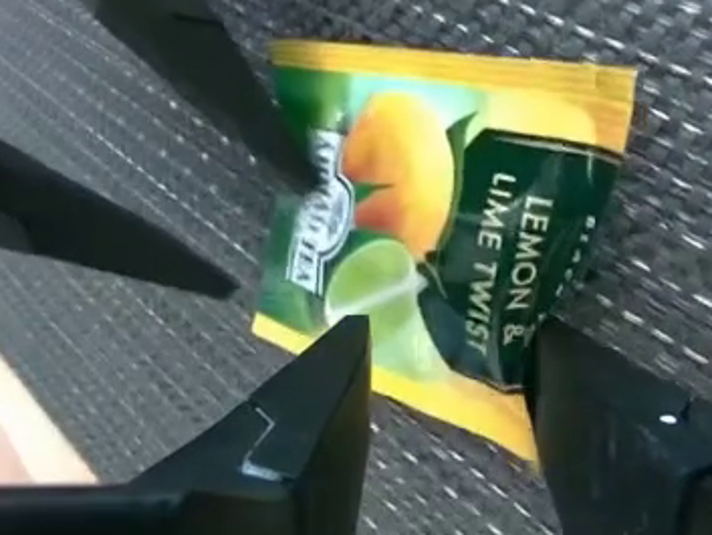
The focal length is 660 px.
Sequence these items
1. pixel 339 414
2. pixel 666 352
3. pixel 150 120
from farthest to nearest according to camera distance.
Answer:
pixel 150 120 > pixel 666 352 > pixel 339 414

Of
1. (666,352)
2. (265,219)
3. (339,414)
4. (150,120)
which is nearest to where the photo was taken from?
(339,414)

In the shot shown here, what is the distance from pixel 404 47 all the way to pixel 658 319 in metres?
0.065

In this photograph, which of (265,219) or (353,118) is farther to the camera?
(265,219)

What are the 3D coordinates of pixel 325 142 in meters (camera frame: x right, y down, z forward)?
(-0.006, -0.025, 0.130)

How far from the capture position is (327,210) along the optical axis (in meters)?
0.133

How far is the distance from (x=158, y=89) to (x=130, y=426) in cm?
10.1

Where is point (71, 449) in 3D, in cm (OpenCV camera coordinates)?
(-9.7, 6.2, 23.3)

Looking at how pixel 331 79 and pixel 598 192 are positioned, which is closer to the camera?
pixel 598 192

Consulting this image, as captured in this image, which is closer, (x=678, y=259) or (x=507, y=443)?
(x=678, y=259)

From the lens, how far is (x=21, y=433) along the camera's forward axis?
0.258 metres

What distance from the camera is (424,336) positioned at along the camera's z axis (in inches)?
4.74

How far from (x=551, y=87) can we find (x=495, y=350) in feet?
0.145

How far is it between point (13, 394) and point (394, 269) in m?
0.196

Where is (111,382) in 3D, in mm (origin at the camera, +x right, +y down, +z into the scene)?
(-74, 35, 208)

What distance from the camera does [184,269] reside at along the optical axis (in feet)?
0.447

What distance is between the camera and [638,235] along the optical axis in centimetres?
9.8

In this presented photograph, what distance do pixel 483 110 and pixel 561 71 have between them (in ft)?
0.047

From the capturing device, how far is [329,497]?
7.3 cm

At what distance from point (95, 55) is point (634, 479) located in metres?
0.174

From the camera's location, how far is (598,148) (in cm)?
9.6

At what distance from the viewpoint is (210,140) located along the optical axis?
0.519 ft

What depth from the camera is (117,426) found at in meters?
0.209
